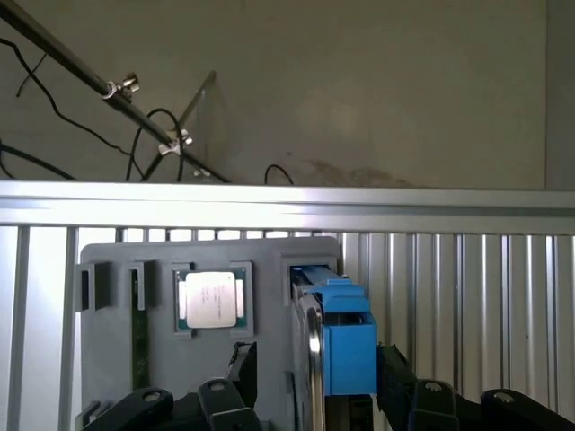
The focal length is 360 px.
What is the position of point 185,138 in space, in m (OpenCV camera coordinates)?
(-0.219, -0.175, 0.762)

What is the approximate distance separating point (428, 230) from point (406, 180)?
92.7 cm

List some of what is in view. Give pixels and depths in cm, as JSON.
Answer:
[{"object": "small square CPU chip", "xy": [211, 300], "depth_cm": 27.1}]

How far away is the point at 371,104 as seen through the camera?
3.883 ft

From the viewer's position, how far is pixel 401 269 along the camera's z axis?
0.296m

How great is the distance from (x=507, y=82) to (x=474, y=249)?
1.197 m

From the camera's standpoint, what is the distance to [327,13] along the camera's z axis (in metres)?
1.202

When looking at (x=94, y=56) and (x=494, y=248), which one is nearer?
(x=494, y=248)

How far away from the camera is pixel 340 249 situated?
295 mm

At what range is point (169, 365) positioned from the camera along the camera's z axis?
0.915ft

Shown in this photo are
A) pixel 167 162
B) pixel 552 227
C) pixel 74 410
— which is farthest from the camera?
pixel 167 162

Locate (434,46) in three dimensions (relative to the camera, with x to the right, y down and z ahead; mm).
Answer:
(510, -600, 1211)

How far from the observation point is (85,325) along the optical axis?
0.913 ft

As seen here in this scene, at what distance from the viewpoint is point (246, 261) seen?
0.922 ft

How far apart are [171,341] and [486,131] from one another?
4.124 ft

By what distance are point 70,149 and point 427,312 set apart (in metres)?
1.206

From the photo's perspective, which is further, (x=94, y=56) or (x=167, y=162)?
(x=94, y=56)

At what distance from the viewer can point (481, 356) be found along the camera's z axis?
0.294m
